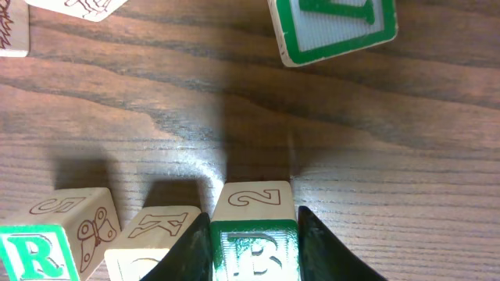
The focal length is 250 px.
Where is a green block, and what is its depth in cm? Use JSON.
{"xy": [255, 244], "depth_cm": 8.3}
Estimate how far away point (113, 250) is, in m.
0.09
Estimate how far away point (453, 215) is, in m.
0.11
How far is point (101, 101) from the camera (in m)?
0.11
